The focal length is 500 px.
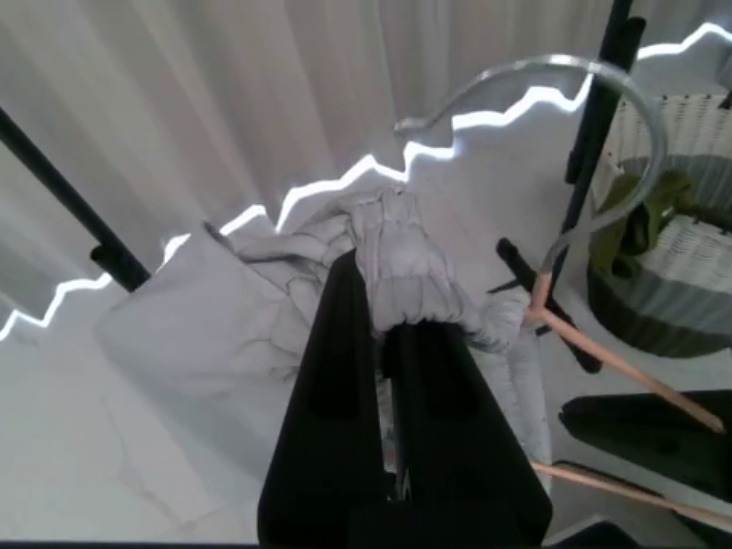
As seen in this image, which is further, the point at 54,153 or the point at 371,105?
the point at 371,105

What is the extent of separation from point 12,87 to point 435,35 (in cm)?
98.6

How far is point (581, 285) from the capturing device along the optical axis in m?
1.29

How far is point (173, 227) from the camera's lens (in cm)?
147.3

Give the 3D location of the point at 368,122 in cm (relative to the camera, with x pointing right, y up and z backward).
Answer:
(0.5, 43.4, -142.7)

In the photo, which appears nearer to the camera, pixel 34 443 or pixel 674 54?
pixel 34 443

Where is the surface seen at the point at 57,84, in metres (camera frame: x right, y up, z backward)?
(-0.664, 0.409, -1.014)

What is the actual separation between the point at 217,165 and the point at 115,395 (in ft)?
2.26

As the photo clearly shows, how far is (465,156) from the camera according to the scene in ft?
5.09

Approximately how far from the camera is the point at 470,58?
4.587 feet

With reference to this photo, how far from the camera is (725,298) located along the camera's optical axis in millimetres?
914

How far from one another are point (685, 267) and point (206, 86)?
3.478 feet

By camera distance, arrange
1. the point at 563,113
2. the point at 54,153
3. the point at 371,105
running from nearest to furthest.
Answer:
the point at 54,153, the point at 371,105, the point at 563,113

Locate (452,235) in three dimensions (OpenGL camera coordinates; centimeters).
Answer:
(24.0, 10.9, -142.2)

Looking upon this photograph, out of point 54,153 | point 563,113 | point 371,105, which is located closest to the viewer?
point 54,153

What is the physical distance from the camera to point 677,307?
99.2 centimetres

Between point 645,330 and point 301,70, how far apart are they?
995mm

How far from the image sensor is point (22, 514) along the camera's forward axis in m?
1.15

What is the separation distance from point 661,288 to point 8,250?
5.112ft

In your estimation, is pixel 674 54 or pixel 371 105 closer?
pixel 371 105

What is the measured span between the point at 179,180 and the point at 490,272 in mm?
887

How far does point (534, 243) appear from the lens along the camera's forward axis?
1382mm

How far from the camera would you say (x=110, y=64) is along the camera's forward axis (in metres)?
1.03
